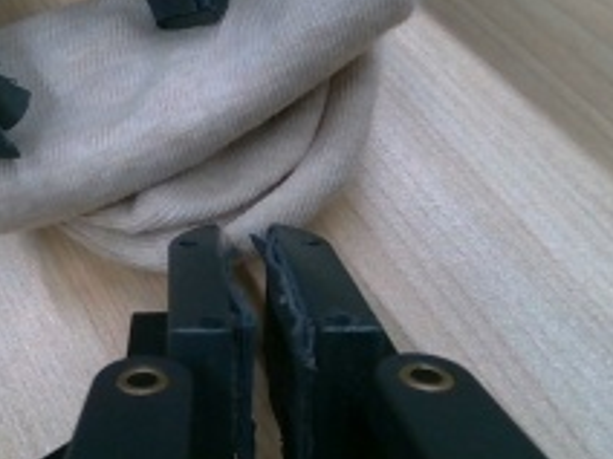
Q: What distance separates pixel (59, 278) from the camera, in mm?
A: 115
Q: I'm wondering how far pixel (322, 18) is from pixel (172, 174). In mm, please.
A: 32
Q: Which is farther from the spot the photo was taken from, pixel (7, 258) or pixel (322, 18)?
A: pixel (7, 258)
